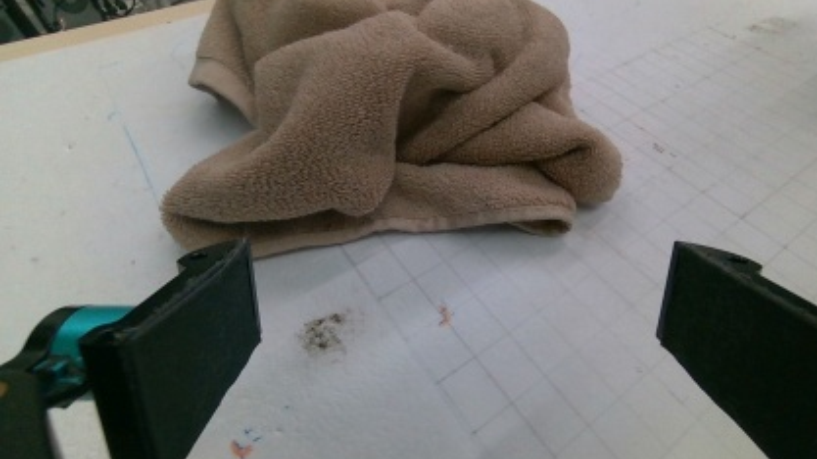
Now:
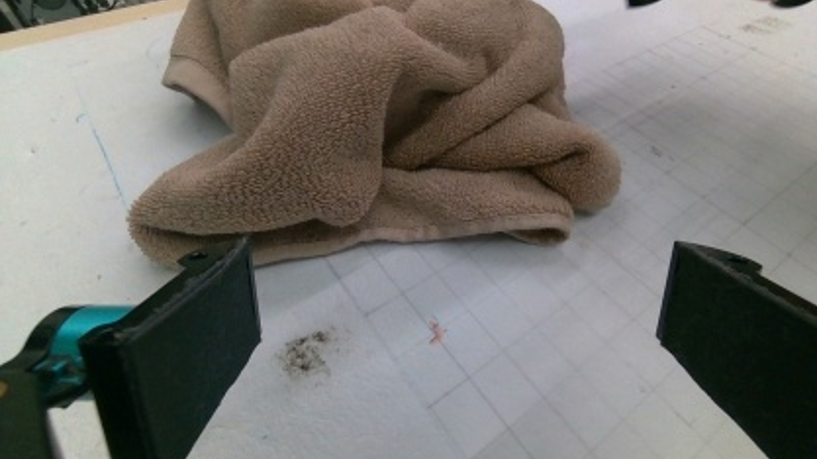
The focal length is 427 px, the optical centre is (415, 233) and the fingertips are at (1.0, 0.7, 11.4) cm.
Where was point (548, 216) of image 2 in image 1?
[551, 208]
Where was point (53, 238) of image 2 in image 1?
[91, 226]
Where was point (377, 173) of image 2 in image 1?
[390, 166]
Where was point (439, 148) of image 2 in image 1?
[449, 143]
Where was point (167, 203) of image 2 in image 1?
[198, 192]
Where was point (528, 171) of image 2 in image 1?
[533, 166]
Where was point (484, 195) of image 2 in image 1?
[491, 187]
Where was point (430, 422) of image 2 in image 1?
[438, 397]
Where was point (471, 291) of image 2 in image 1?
[478, 278]
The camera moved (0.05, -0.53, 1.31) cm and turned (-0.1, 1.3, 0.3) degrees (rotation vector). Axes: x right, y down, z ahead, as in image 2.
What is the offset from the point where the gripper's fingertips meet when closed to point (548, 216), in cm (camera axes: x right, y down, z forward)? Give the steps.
In image 1: (551, 208)
Lens distortion: small
With the camera's turn undone = (551, 208) rotated by (0.1, -1.3, -0.3) degrees = (540, 207)
Disparity in y = 207 - 216 = -9 px, too small to triangulate
Estimated depth ≈ 20.6 cm
Right of the camera = (x - centre x) * depth / focal length = (548 - 415) * 20.6 / 427 = 6.4 cm
Down from the camera = (y - centre y) * depth / focal length = (216 - 233) * 20.6 / 427 = -0.8 cm
Offset = (right, down, depth) - fingertips = (6.4, -0.8, 20.6) - (1.0, 0.7, 11.4) = (5.4, -1.5, 9.2) cm
Is that point where the fingertips would close? no
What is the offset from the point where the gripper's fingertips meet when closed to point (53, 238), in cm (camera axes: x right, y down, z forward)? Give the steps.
In image 1: (91, 226)
Lens distortion: small
With the camera's turn undone = (91, 226) rotated by (0.1, -1.3, -0.3) degrees = (75, 227)
Disparity in x = 75 - 53 = 22 px
Pixels from centre = 75 - 415 = -340 px
Depth = (focal length * move right - pixels from centre * move ahead) / disparity = (427 * 0.05 - (-340) * 1.31) / 22 = (21.35 - (-445.4)) / 22 = 466.75 / 22 = 21.2 cm
Right of the camera ≈ -18.2 cm
Down from the camera ≈ 0.2 cm
Offset = (right, down, depth) - fingertips = (-18.2, 0.2, 21.2) - (1.0, 0.7, 11.4) = (-19.2, -0.5, 9.8) cm
Is that point where the fingertips would close? no
